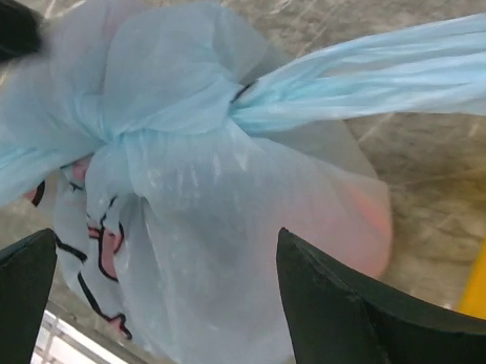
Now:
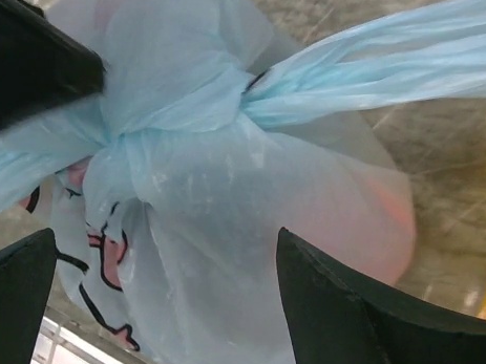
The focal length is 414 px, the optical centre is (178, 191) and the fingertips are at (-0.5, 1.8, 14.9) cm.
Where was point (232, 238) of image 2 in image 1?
[217, 231]
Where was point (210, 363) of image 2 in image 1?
[195, 348]
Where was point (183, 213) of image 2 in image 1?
[173, 206]
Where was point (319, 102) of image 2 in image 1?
[299, 112]
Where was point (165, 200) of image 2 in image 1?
[158, 195]
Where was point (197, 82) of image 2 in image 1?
[191, 89]
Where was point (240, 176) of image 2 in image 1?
[226, 176]
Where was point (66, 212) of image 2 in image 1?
[69, 205]
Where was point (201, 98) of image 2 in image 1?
[193, 104]
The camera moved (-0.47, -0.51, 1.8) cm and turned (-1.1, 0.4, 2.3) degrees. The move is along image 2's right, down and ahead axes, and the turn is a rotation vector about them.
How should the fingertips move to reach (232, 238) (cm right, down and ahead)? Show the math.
In image 1: (217, 231)
Lens distortion: small
Without the rotation = (217, 231) rotated by (1.1, -0.4, -2.3) degrees = (215, 221)
Disparity in x = 215 - 232 = -17 px
Pixels from centre = 215 - 178 = 37 px
Depth = (focal length * move right - pixels from centre * move ahead) / disparity = (414 * (-0.47) - 37 * 1.8) / (-17) = (-194.58 - 66.6) / (-17) = -261.18 / (-17) = 15.4 cm
Right of the camera = (x - centre x) * depth / focal length = (232 - 178) * 15.4 / 414 = 2.0 cm
Down from the camera = (y - centre y) * depth / focal length = (238 - 191) * 15.4 / 414 = 1.7 cm
Offset = (right, down, depth) - fingertips = (2.0, 1.7, 15.4) - (-0.5, 1.8, 14.9) = (2.5, -0.1, 0.5) cm
Between the fingers? maybe
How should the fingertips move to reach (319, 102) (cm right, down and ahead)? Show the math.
In image 1: (299, 112)
Lens distortion: small
Without the rotation = (299, 112) rotated by (1.1, -0.4, -2.3) degrees = (293, 99)
Disparity in x = 293 - 319 = -26 px
Pixels from centre = 293 - 178 = 115 px
Depth = (focal length * move right - pixels from centre * move ahead) / disparity = (414 * (-0.47) - 115 * 1.8) / (-26) = (-194.58 - 207) / (-26) = -401.58 / (-26) = 15.4 cm
Right of the camera = (x - centre x) * depth / focal length = (319 - 178) * 15.4 / 414 = 5.2 cm
Down from the camera = (y - centre y) * depth / focal length = (102 - 191) * 15.4 / 414 = -3.3 cm
Offset = (right, down, depth) - fingertips = (5.2, -3.3, 15.4) - (-0.5, 1.8, 14.9) = (5.7, -5.1, 0.5) cm
Between the fingers? no
